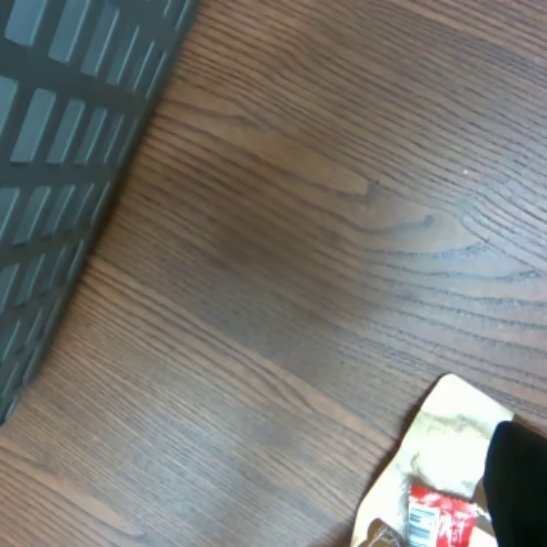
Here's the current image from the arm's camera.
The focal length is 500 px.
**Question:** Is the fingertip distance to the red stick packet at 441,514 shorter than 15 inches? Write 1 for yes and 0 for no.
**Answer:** 1

